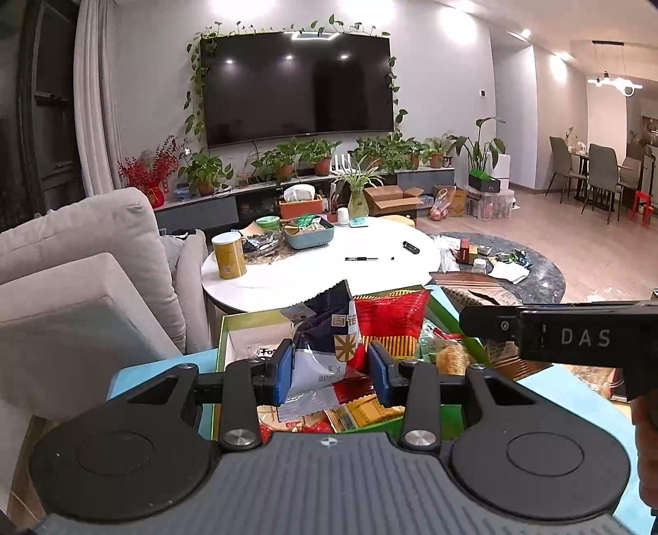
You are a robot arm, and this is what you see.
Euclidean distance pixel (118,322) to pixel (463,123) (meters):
3.38
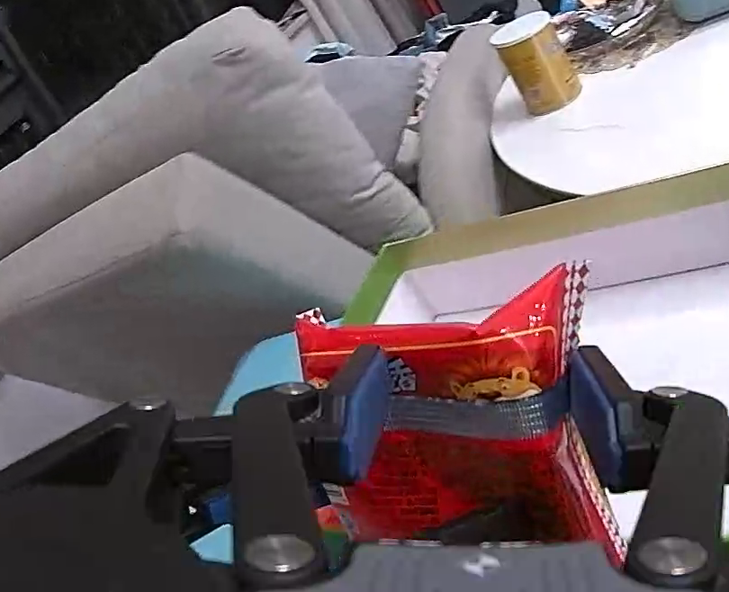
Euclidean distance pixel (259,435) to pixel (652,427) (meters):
0.06
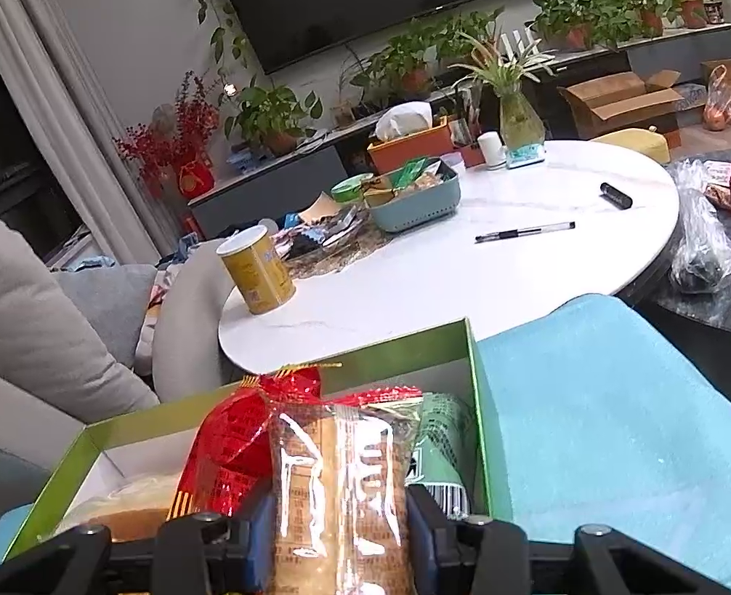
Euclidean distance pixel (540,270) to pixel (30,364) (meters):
0.57
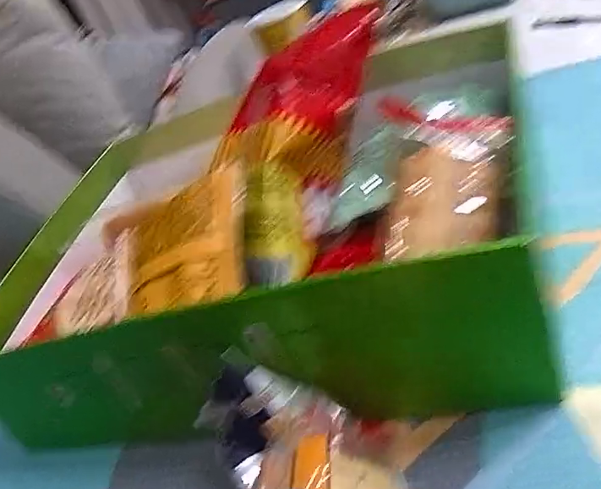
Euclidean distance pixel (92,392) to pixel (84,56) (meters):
0.45
